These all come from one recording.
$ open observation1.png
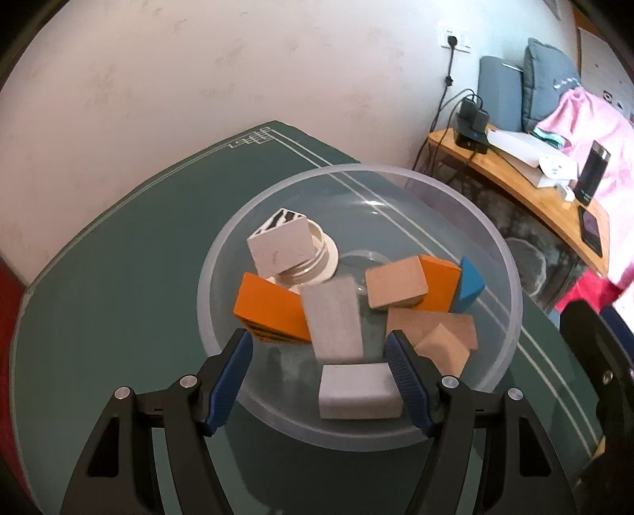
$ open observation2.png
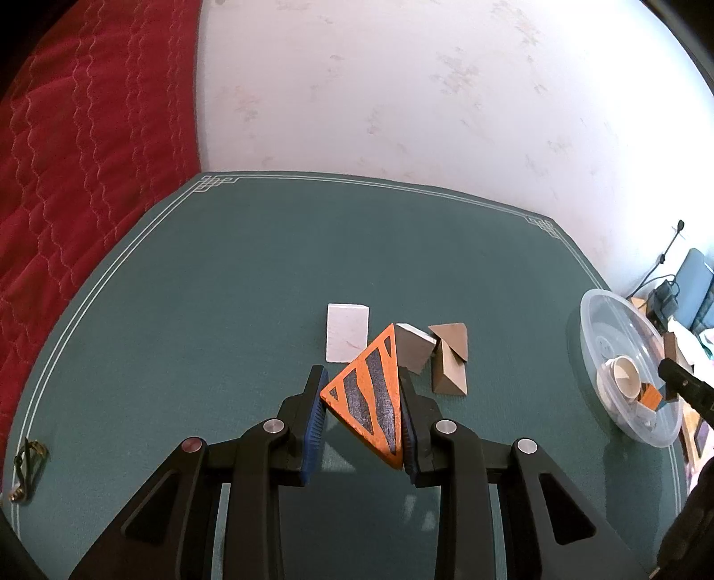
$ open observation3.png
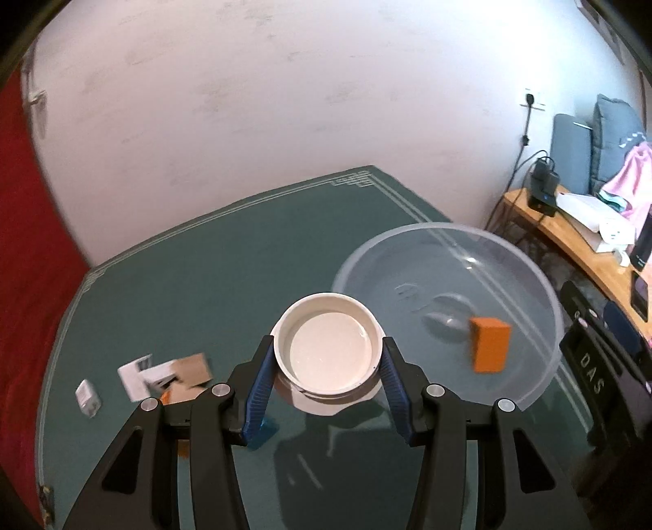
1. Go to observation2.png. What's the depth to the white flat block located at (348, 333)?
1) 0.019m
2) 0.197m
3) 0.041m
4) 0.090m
2
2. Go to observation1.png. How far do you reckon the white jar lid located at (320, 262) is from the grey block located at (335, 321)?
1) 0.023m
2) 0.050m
2
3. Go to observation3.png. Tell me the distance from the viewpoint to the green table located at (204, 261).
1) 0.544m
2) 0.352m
2
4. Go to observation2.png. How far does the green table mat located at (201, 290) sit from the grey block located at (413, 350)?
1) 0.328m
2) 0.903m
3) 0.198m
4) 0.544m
3
